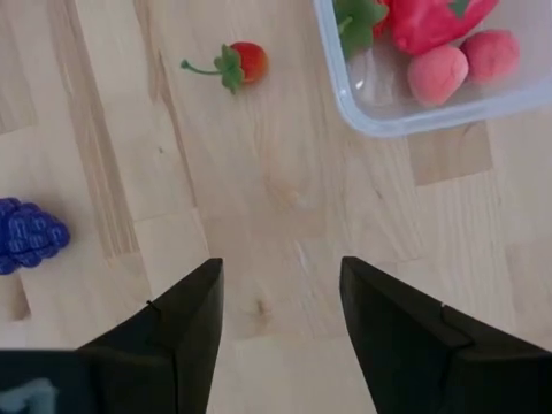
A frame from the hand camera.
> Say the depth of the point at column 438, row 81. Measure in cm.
roughly 20.7 cm
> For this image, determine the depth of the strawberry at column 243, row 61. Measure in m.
roughly 0.215 m
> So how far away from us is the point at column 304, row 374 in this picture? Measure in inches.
roughly 10.2 in
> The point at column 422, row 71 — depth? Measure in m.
roughly 0.209 m
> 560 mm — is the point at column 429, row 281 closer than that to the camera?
yep
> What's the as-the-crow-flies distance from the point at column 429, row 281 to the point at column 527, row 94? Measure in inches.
roughly 4.8 in
